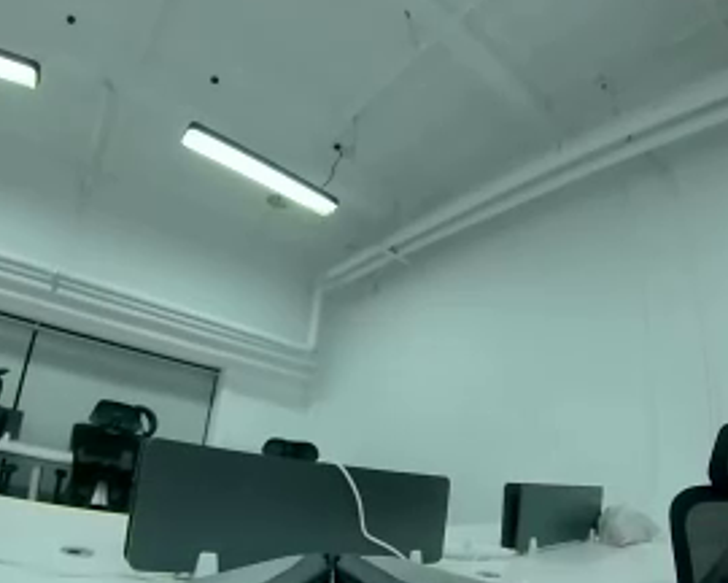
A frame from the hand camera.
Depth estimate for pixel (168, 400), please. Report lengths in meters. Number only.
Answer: 3.544
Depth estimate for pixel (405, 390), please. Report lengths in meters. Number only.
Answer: 3.262
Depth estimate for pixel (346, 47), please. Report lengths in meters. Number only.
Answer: 2.535
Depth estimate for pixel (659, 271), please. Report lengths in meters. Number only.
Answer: 2.121
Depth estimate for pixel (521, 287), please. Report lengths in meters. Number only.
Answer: 2.816
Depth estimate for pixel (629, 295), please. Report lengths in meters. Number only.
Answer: 2.210
